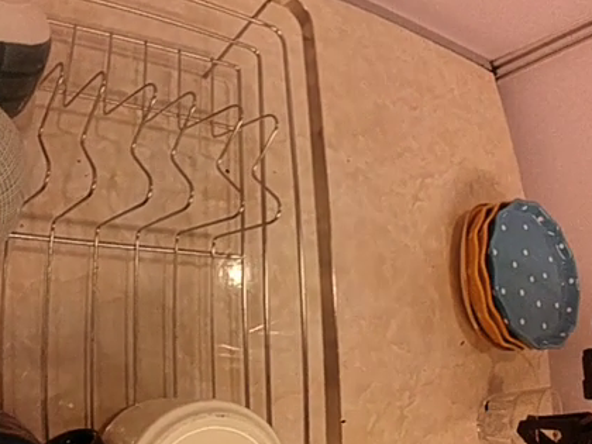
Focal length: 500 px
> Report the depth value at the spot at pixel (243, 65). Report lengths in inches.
Roughly 18.2 inches
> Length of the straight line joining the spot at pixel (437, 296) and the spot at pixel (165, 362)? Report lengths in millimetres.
Roughly 339 millimetres
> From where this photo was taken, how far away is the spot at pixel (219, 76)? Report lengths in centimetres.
Roughly 44.1 centimetres
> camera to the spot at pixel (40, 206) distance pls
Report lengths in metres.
Roughly 0.316 metres
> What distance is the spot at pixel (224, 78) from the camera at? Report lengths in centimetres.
Roughly 44.5 centimetres
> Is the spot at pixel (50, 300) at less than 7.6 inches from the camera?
No
